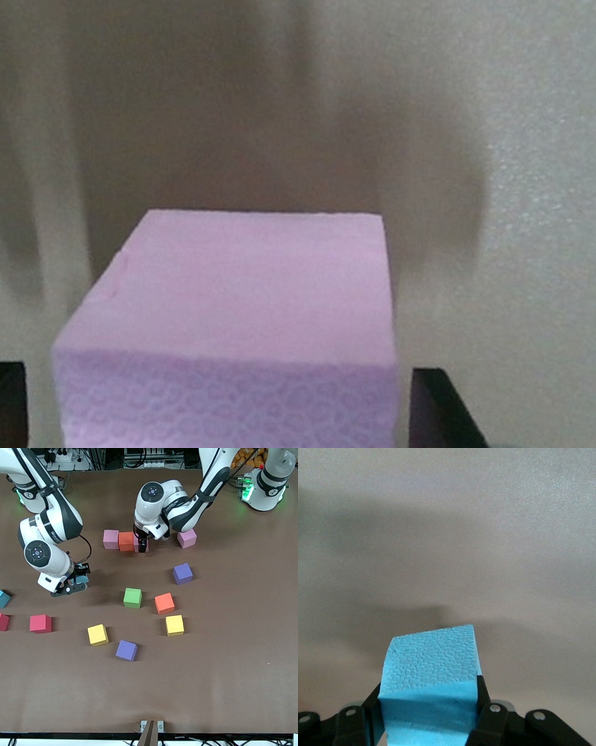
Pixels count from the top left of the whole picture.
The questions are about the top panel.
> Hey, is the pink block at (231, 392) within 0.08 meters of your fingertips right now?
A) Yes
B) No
A
